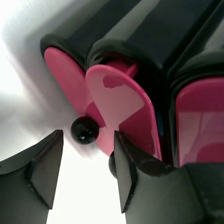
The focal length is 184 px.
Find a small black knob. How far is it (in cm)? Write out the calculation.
Location: (84, 129)
Edges: (74, 120), (94, 140)
Size in pixels = sqrt((94 - 74)^2 + (140 - 120)^2) = 28 px
True size: about 3.0 cm
Depth = focal length * true size / size in pixels = 184 * 3.0 / 28 = 19.7 cm
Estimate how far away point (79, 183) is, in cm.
28.4
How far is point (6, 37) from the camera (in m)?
0.146
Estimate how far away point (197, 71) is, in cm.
7.7
